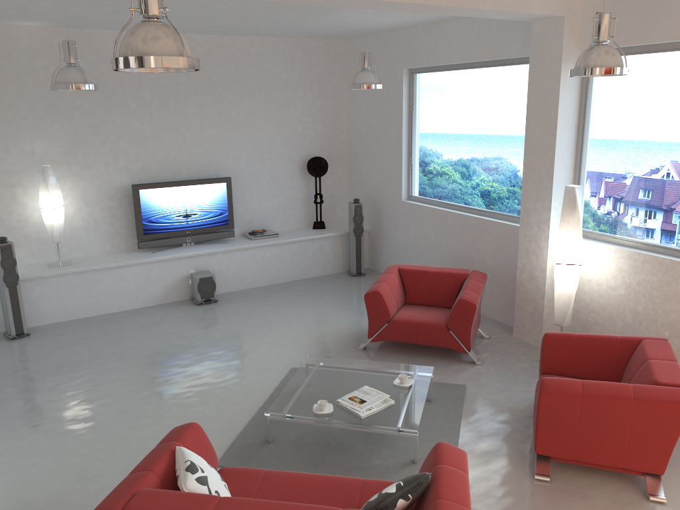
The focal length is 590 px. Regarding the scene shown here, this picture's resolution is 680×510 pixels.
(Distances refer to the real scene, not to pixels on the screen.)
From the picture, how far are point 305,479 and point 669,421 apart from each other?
2.34 m

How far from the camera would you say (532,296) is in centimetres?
626

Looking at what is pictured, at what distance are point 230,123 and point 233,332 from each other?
3239mm

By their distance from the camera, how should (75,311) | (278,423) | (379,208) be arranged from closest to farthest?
(278,423) → (75,311) → (379,208)

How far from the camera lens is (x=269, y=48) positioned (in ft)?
28.0

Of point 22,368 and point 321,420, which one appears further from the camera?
point 22,368

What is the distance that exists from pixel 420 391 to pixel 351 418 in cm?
69

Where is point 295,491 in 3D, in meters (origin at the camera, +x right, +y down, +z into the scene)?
(-0.26, 1.36, 3.38)

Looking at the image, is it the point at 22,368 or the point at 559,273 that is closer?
the point at 559,273

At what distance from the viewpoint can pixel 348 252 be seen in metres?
9.22

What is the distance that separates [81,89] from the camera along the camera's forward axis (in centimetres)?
531

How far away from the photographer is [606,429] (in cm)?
393

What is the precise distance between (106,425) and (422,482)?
3.04 meters

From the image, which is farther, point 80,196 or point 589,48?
point 80,196

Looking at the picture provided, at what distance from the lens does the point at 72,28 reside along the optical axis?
23.7ft

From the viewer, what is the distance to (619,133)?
5.48 metres

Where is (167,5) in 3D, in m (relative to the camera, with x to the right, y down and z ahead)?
(-1.67, -2.41, 5.70)

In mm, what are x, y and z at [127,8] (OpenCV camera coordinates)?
(-2093, -2434, 5809)

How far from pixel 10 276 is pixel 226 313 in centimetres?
246

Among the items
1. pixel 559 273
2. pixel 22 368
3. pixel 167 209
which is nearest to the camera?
pixel 559 273

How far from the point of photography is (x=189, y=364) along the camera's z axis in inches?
237

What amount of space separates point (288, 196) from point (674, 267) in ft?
18.3

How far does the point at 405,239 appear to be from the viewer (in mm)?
8468
